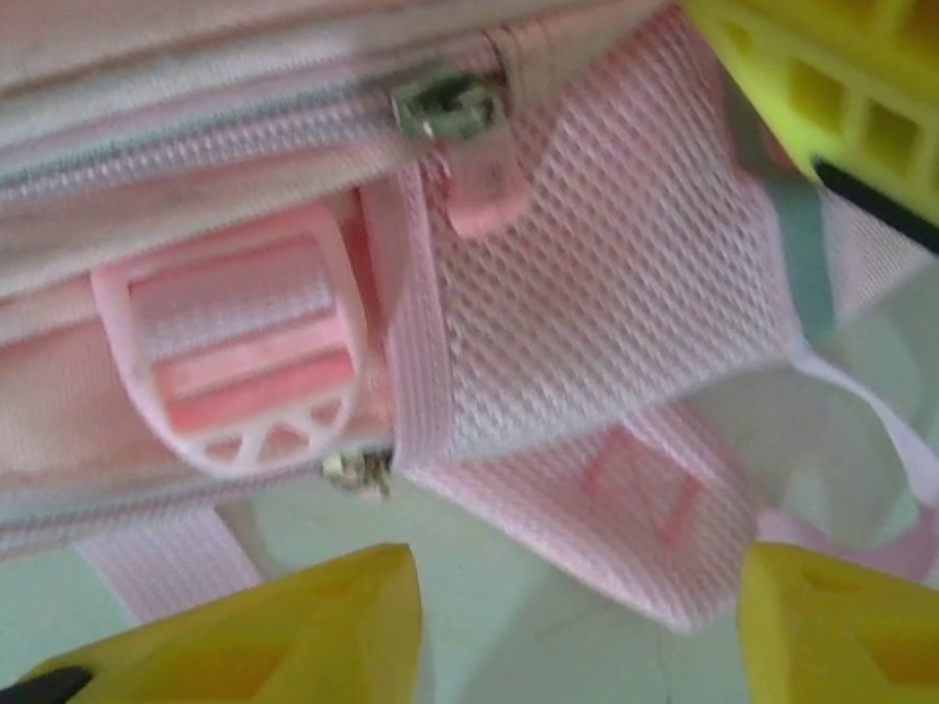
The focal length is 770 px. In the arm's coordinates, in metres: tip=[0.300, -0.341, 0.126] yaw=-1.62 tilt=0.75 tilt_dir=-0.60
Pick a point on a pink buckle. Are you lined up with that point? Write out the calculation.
Pink buckle: pixel (251, 357)
Going straight down, the gripper lands at: (391, 509)
Error right in the image ≈ -0.037 m
Error up in the image ≈ 0.028 m
Image right, in the arm's axes = (cos(yaw), sin(yaw)) = (cos(-1.62), sin(-1.62)) = (-0.049, -0.999)
Image up, in the arm's axes = (-sin(yaw), cos(yaw)) = (0.999, -0.049)
Move = error right · image right + error up · image up = -0.037 · (-0.049, -0.999) + 0.028 · (0.999, -0.049) = (0.030, 0.036) m
Target = tip + move = (0.300, -0.341) + (0.030, 0.036) = (0.330, -0.305) m
Distance to move = √(0.030² + 0.036²) = 0.047 m
Lined up (within 0.02 m)? 0.047 ≥ 0.02, so no
